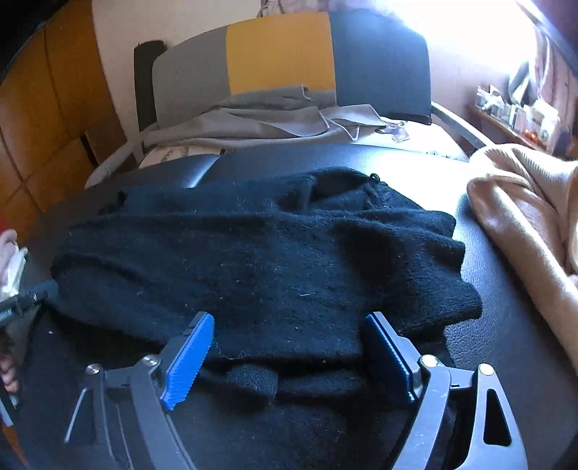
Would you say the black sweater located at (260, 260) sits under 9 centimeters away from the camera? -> No.
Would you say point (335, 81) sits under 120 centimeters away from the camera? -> Yes.
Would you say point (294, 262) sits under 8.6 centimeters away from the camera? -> No.
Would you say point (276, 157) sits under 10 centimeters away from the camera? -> No.
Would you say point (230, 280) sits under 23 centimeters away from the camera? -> Yes.
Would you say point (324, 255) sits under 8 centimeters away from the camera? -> No.
